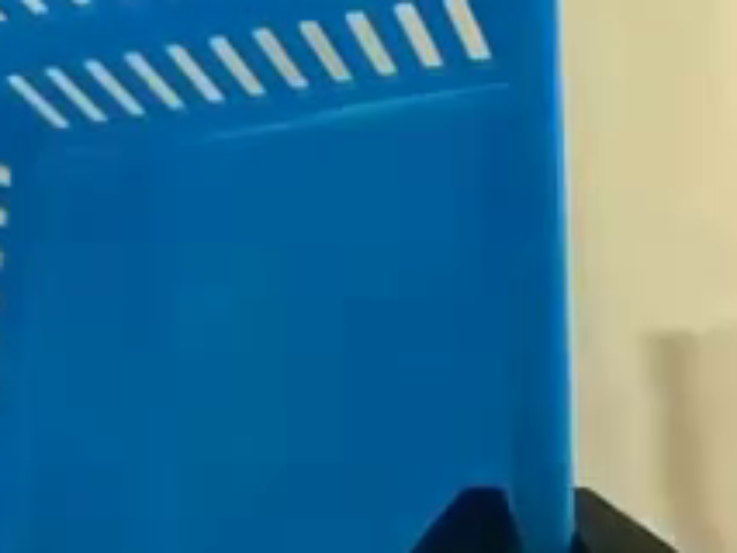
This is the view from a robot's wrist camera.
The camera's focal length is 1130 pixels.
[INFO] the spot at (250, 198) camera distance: 18.1 centimetres.
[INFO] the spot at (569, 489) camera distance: 9.6 centimetres.
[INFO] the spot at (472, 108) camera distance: 17.6 centimetres.
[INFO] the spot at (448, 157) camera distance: 17.5 centimetres.
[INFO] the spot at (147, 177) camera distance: 18.8 centimetres.
